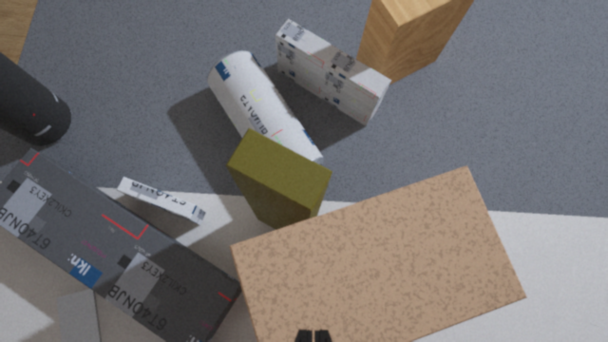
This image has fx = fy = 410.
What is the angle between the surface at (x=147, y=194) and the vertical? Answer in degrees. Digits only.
90
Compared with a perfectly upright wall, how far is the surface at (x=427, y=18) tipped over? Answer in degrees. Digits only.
0
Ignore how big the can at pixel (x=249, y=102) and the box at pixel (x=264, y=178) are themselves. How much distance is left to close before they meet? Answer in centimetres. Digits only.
0.6
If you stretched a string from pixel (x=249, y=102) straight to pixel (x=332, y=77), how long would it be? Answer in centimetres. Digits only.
7.9
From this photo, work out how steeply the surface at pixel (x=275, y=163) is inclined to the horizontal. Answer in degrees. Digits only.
0
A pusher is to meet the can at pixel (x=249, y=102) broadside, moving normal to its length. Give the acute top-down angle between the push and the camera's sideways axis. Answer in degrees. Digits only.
37
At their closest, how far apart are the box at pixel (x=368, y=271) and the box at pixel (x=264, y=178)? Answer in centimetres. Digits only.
0.6
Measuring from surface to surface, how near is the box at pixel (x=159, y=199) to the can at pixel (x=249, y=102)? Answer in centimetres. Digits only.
6.6
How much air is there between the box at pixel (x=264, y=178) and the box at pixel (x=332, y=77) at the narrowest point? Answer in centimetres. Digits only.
11.2
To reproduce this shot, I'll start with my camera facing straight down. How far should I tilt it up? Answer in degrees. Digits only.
15
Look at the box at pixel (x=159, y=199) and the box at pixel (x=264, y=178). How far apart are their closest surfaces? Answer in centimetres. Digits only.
5.0
